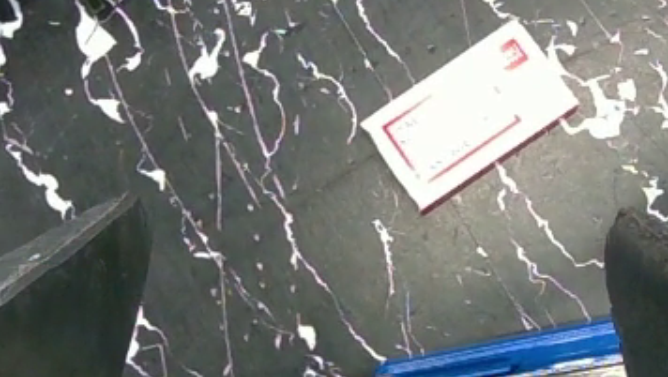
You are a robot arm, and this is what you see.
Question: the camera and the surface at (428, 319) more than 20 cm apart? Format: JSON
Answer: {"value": true}

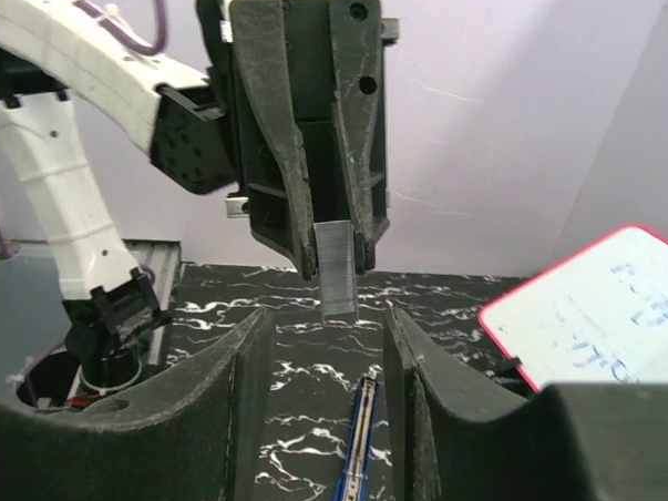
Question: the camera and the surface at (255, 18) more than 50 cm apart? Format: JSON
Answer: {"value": false}

